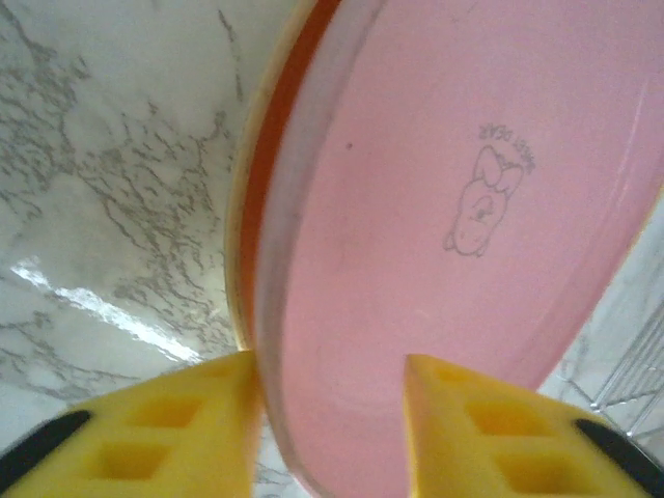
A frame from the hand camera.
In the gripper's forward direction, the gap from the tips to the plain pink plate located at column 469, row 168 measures 55 millimeters.
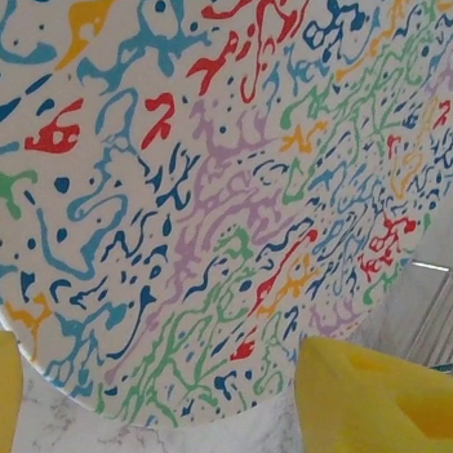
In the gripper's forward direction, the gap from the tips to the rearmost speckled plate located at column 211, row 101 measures 63 millimeters.
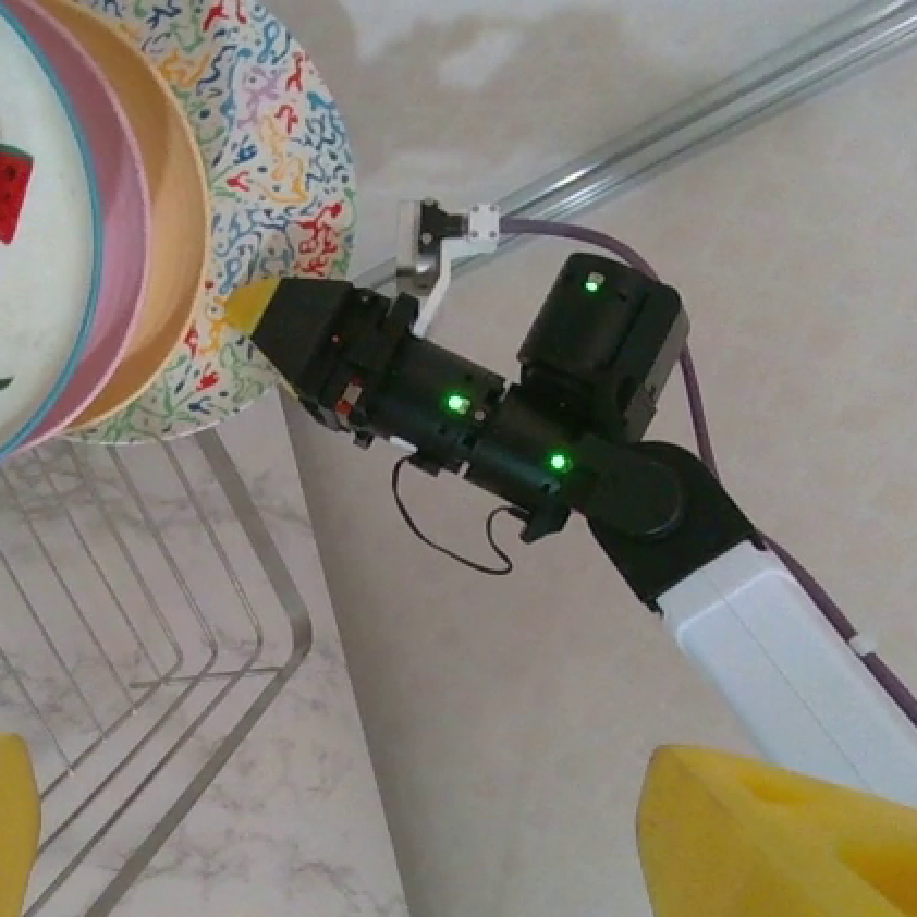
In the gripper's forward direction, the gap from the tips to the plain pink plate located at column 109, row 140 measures 275 millimeters.
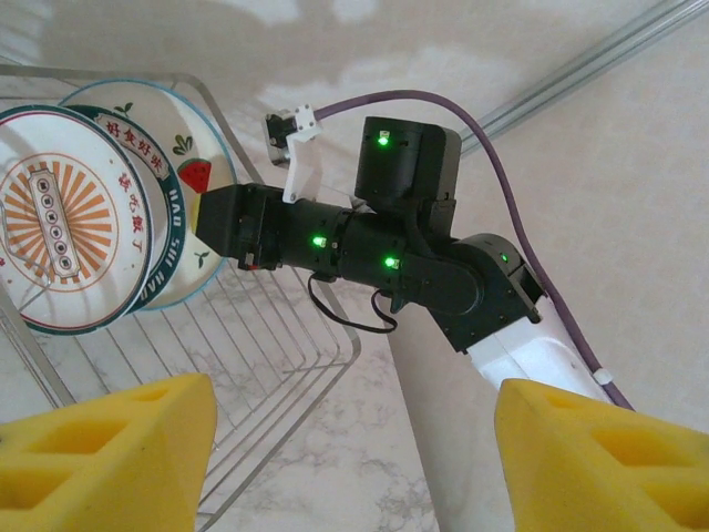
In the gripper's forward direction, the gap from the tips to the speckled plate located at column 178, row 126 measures 317 millimeters.
